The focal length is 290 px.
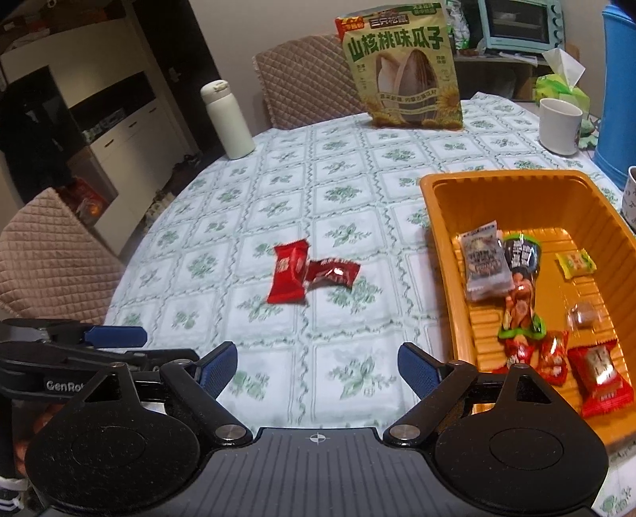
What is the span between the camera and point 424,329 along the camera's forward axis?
0.799 feet

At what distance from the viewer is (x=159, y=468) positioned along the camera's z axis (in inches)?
1.62

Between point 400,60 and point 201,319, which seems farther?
point 400,60

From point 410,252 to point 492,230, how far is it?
0.09 m

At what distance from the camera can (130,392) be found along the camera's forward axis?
0.210 feet

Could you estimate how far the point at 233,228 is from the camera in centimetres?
42.7

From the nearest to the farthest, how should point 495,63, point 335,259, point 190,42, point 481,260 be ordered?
point 481,260 < point 335,259 < point 495,63 < point 190,42

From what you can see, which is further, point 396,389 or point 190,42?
point 190,42

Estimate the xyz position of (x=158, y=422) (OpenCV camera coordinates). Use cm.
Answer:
(-3.6, 3.3, 5.5)

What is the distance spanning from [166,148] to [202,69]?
2.935ft

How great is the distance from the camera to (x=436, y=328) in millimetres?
240

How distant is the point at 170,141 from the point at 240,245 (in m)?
2.90

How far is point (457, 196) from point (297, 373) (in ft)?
0.77

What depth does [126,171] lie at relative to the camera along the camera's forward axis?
1.96 m

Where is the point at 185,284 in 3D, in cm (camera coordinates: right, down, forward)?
(-17.7, 1.2, 37.4)

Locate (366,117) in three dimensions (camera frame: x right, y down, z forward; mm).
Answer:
(111, -356, 597)

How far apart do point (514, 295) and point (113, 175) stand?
98.25 inches

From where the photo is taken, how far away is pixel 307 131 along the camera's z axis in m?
0.62

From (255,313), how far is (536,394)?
275 millimetres

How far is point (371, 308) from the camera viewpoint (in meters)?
0.27

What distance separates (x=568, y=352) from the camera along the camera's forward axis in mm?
174

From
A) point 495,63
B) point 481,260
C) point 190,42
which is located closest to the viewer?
point 481,260

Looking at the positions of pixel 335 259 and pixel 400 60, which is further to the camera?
pixel 400 60
